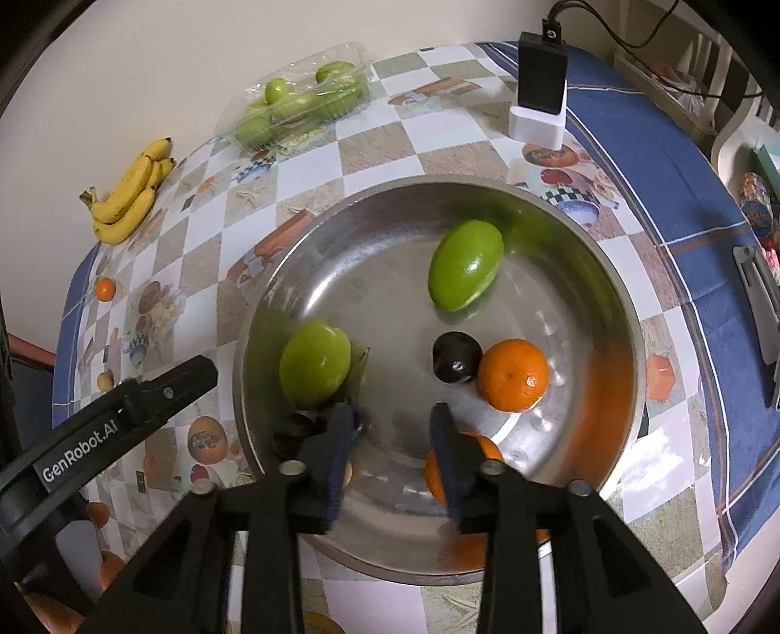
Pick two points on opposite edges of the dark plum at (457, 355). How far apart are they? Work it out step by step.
Actual size ≈ 2.6 cm
Edge pixels: (457, 331), (457, 383)
Size in the image = 383 − 331 = 52 px
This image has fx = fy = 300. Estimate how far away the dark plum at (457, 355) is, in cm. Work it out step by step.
Distance = focal length × actual size ÷ size in the image = 300 × 2.6 ÷ 52 = 15.0 cm
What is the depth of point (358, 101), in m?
0.246
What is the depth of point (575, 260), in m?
0.143
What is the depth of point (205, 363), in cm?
13.1
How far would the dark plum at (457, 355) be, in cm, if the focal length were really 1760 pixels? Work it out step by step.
Distance = focal length × actual size ÷ size in the image = 1760 × 2.6 ÷ 52 = 88.0 cm
